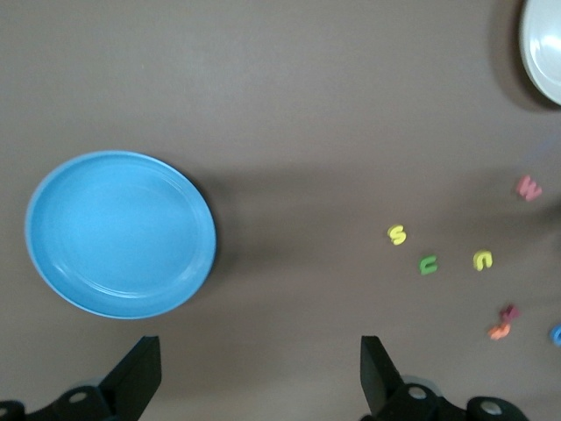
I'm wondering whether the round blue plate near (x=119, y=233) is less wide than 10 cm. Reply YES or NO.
NO
